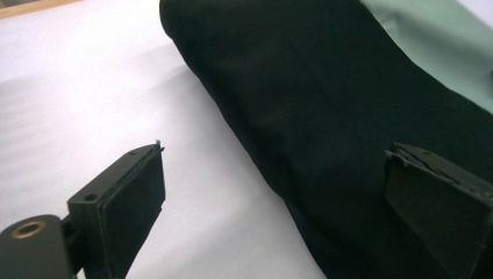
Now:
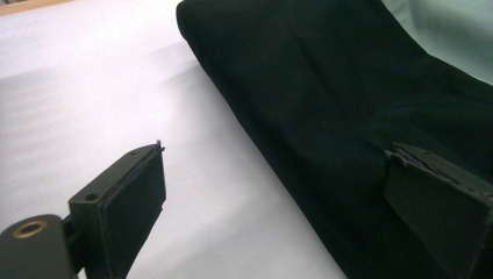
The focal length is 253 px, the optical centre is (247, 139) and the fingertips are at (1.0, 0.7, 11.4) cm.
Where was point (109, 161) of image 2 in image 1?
[94, 168]
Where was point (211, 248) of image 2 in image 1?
[204, 253]
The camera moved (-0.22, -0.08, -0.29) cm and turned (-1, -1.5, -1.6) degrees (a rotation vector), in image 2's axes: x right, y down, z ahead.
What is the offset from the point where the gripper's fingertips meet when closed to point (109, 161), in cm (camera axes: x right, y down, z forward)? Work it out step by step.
Match in image 1: (94, 168)
Lens distortion: small
With the camera's turn undone = (94, 168) rotated by (1, 1.5, 1.6) degrees = (102, 159)
Parallax in x = 102 - 109 = -7 px, too small to triangulate
Depth ≈ 16.0 cm
Right of the camera = (x - centre x) × depth / focal length = (109 - 247) × 16.0 / 253 = -8.7 cm
Down from the camera = (y - centre y) × depth / focal length = (161 - 139) × 16.0 / 253 = 1.4 cm
Offset = (right, down, depth) - fingertips = (-8.7, 1.4, 16.0) - (1.0, 0.7, 11.4) = (-9.7, 0.7, 4.6) cm
Between the fingers? no
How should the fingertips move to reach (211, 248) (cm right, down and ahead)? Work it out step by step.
Match in image 1: (204, 253)
Lens distortion: small
With the camera's turn undone = (204, 253) rotated by (1, 1.5, 1.6) degrees = (208, 246)
Parallax in x = 208 - 211 = -3 px, too small to triangulate
Depth ≈ 12.6 cm
Right of the camera = (x - centre x) × depth / focal length = (211 - 247) × 12.6 / 253 = -1.8 cm
Down from the camera = (y - centre y) × depth / focal length = (248 - 139) × 12.6 / 253 = 5.4 cm
Offset = (right, down, depth) - fingertips = (-1.8, 5.4, 12.6) - (1.0, 0.7, 11.4) = (-2.8, 4.7, 1.2) cm
Between the fingers? no
